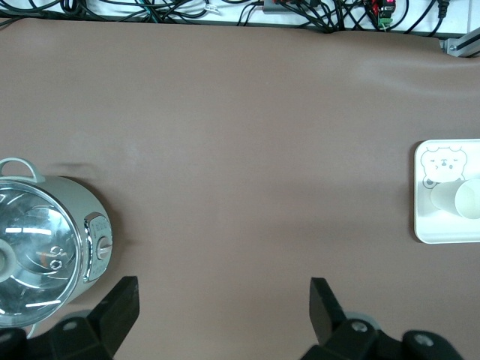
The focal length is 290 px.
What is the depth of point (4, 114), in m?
0.583
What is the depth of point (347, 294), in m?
0.622
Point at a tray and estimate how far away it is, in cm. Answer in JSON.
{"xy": [419, 217], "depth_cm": 61.6}
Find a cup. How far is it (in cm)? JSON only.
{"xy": [469, 199], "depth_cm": 52.8}
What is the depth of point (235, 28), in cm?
59.4
